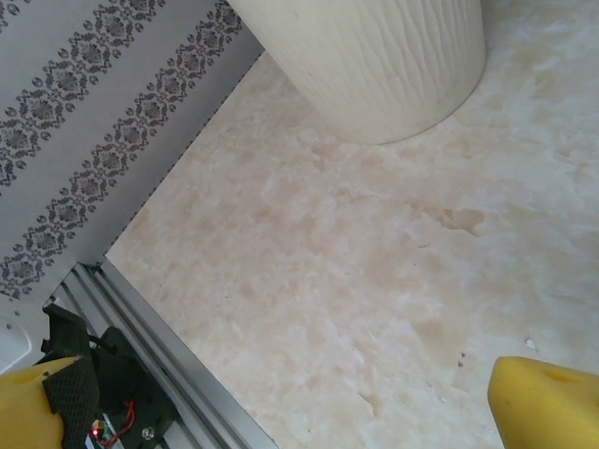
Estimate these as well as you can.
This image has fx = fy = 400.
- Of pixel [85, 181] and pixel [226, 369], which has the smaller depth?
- pixel [226, 369]
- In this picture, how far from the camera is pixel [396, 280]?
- 39.8 cm
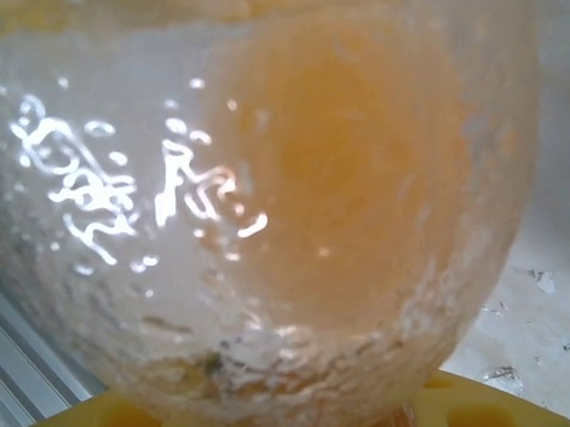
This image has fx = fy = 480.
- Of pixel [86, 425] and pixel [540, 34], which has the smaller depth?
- pixel [86, 425]
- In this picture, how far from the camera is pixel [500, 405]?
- 6.9 cm
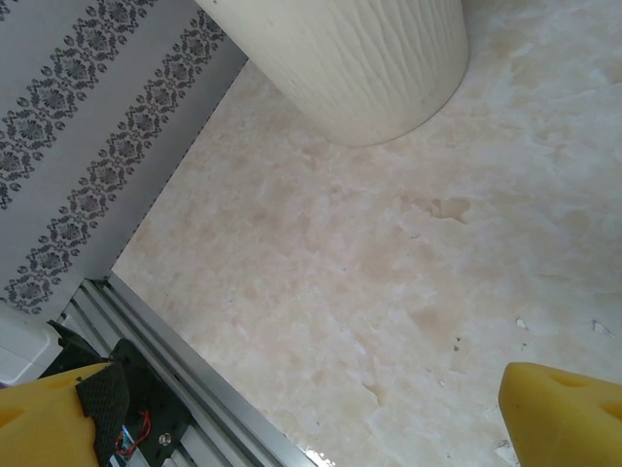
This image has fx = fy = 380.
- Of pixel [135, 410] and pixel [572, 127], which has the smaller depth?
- pixel [572, 127]
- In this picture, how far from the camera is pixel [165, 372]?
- 49.8 cm
